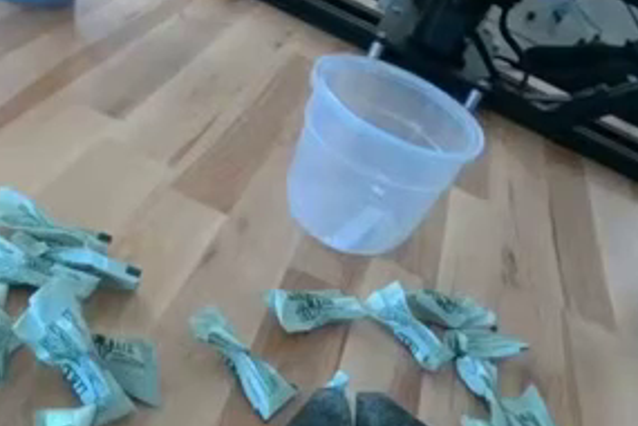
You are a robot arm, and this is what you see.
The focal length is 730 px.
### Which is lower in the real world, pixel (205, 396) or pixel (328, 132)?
pixel (205, 396)

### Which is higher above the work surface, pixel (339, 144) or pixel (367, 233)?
pixel (339, 144)

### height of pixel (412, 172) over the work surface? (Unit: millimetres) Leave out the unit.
70

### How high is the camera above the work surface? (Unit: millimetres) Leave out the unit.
235

